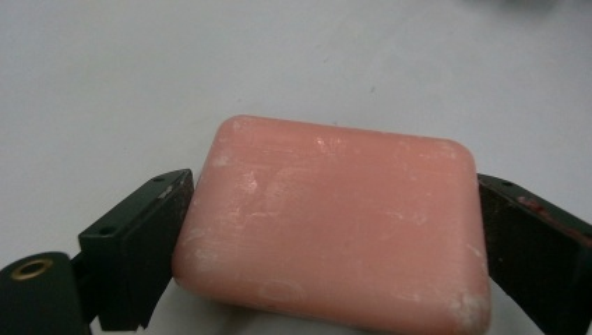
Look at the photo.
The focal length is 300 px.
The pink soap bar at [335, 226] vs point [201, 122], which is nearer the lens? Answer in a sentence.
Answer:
Between the pink soap bar at [335, 226] and point [201, 122], the one closer to the camera is the pink soap bar at [335, 226].
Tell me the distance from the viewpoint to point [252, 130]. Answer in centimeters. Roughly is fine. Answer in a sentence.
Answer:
The depth of point [252, 130] is 9 cm.
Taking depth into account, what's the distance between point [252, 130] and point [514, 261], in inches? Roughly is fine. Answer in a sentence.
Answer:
Measured point to point, point [252, 130] and point [514, 261] are 3 in apart.
